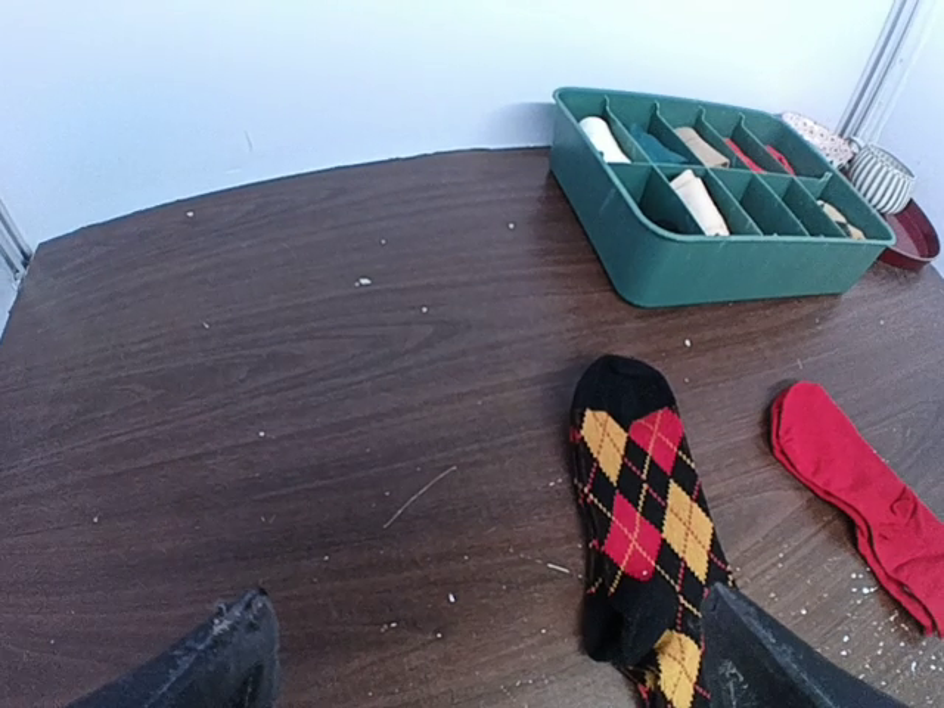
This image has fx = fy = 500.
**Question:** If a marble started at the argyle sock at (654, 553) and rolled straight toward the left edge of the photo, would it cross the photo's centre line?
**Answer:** Yes.

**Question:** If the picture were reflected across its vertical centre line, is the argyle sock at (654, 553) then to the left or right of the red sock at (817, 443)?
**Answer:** Right.

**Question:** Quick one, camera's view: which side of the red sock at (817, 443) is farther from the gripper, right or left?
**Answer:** Right.

